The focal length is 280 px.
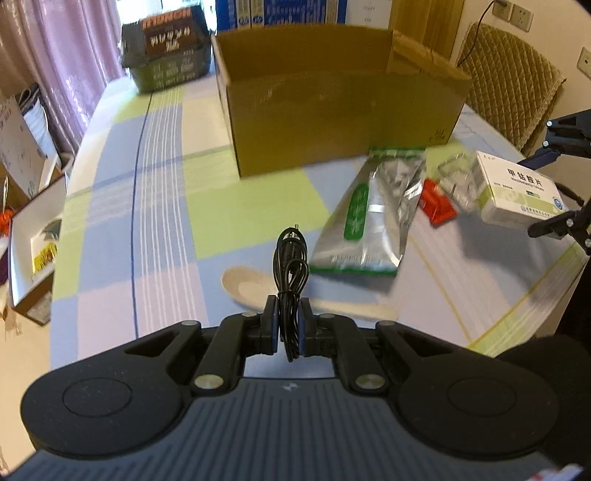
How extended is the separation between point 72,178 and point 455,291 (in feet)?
1.799

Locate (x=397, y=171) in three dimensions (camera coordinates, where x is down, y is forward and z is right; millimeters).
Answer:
(-71, 278, 115)

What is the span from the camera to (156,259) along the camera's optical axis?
0.260 metres

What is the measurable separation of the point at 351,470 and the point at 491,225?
0.363m

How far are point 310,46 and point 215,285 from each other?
0.408 meters

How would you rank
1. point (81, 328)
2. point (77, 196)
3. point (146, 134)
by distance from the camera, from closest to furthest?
point (81, 328), point (77, 196), point (146, 134)

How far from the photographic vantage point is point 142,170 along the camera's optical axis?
33.8cm

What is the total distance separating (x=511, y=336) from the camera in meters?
0.210

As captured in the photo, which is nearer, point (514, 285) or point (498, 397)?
point (498, 397)

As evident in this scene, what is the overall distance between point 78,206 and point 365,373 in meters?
0.404

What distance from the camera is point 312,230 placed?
28.3 cm

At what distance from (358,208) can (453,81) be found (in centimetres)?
23.4

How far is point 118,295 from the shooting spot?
23.5 cm

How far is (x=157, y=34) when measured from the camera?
365 millimetres

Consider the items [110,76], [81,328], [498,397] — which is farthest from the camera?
[110,76]

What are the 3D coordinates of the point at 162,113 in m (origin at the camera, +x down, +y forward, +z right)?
(-0.222, 0.423, -0.232)

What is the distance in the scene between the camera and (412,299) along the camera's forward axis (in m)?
0.239

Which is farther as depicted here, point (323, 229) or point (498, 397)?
point (323, 229)

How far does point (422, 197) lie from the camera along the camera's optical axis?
29.5 cm

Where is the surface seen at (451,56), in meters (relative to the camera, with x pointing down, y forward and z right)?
(-0.762, 0.831, 0.678)

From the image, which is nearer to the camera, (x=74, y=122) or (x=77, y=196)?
(x=77, y=196)

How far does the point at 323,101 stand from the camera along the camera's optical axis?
0.264 m

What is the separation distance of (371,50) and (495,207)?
39.8 cm
